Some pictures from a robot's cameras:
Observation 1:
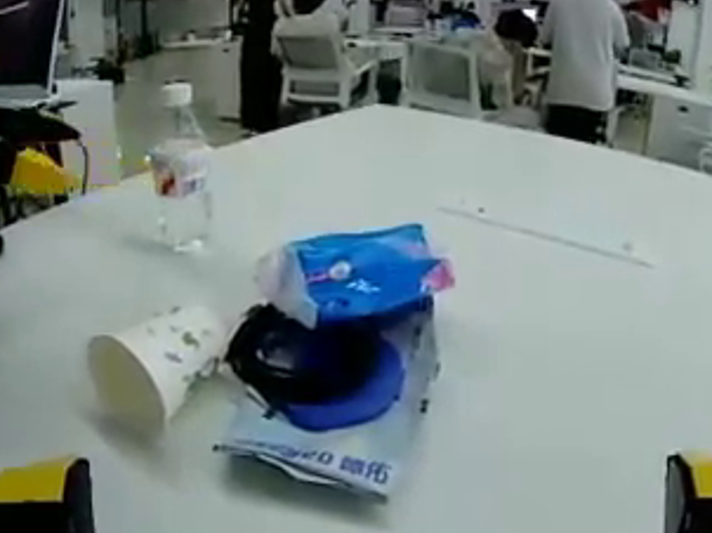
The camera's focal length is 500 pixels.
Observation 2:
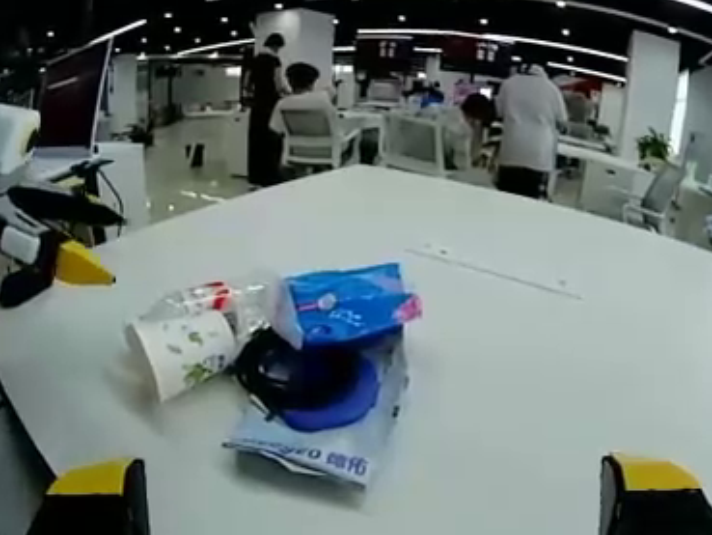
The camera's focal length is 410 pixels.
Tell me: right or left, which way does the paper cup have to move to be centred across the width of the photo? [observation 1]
Right.
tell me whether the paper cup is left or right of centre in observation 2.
Left.
